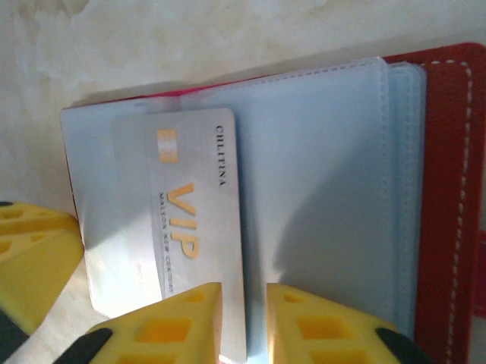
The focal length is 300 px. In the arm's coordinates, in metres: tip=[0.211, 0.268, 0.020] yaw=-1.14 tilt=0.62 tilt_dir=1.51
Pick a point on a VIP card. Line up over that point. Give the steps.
VIP card: pixel (197, 228)
Spot straight below the gripper: (247, 295)
Offset right in the picture ≈ -0.019 m
Offset up in the picture ≈ 0.020 m
Picture right, in the arm's axes = (cos(yaw), sin(yaw)) = (cos(-1.14), sin(-1.14)) = (0.418, -0.909)
Picture up, in the arm's axes = (-sin(yaw), cos(yaw)) = (0.909, 0.418)
Move = offset right · picture right + offset up · picture up = -0.019 · (0.418, -0.909) + 0.020 · (0.909, 0.418) = (0.010, 0.026) m
New position = tip + move = (0.211, 0.268) + (0.010, 0.026) = (0.221, 0.294) m
Length of the move = √(0.010² + 0.026²) = 0.028 m
Lined up before moving (within 0.02 m)? 0.028 ≥ 0.02, so no
